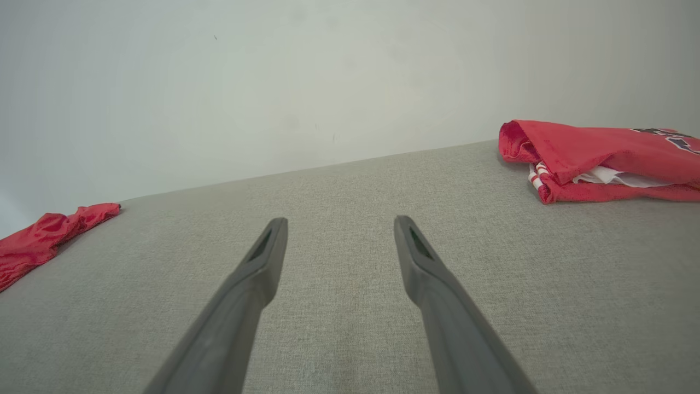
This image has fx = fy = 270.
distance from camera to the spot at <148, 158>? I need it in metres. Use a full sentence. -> Measured from the camera, the spot at <148, 158> is 0.683 m away.
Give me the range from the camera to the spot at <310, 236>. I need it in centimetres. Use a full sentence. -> In this image, the depth of the spot at <310, 236> is roughly 29.0 cm.
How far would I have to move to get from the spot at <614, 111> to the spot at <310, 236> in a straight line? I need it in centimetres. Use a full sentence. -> The spot at <310, 236> lies at a distance from the spot at <614, 111> of about 65.7 cm.
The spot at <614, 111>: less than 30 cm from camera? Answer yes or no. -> no
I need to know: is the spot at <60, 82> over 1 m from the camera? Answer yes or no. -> no
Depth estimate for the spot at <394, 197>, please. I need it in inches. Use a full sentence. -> The spot at <394, 197> lies at roughly 12.7 in from the camera.
